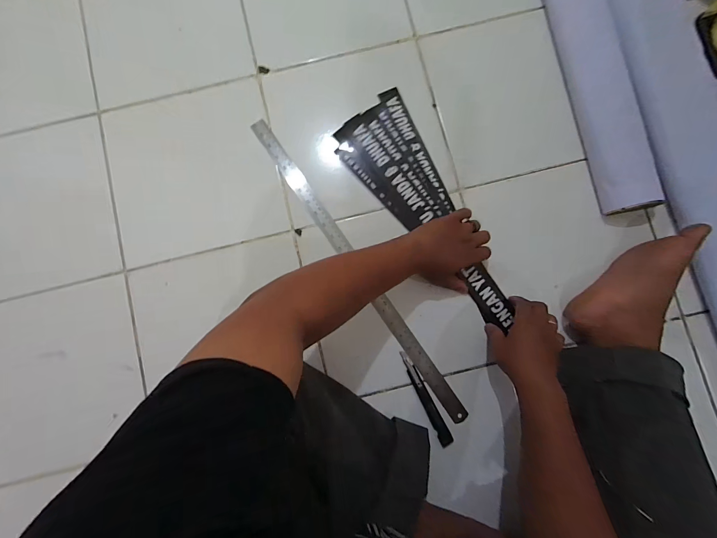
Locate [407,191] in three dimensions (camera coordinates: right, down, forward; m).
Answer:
(0.085, -0.135, 0.565)

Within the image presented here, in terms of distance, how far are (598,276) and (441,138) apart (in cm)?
34.9

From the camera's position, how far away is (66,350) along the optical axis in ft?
1.91

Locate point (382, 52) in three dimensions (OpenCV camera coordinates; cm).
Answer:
(4.4, -39.4, 59.3)

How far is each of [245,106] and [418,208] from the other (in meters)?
0.36

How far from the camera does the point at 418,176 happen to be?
57.3 cm

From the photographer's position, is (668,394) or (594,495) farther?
(668,394)

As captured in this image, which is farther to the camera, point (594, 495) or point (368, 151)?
point (368, 151)

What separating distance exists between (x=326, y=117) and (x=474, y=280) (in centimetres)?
38.7

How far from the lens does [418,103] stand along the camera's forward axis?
589 millimetres

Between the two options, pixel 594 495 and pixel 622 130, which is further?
pixel 622 130

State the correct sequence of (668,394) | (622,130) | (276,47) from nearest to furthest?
1. (668,394)
2. (622,130)
3. (276,47)

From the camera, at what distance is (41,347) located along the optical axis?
56.3 centimetres

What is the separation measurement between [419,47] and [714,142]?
0.57 metres

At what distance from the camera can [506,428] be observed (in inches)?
21.19

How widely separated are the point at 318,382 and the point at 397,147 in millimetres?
415

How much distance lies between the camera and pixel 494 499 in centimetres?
52.3

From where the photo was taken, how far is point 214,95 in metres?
0.59

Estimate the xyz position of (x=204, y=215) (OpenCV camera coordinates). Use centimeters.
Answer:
(-27.5, -9.6, 58.1)

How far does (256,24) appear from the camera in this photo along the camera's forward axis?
61.6 cm

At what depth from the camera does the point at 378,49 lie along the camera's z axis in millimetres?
593

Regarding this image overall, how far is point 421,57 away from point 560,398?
0.60 meters

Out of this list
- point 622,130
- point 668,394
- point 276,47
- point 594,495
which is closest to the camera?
point 594,495
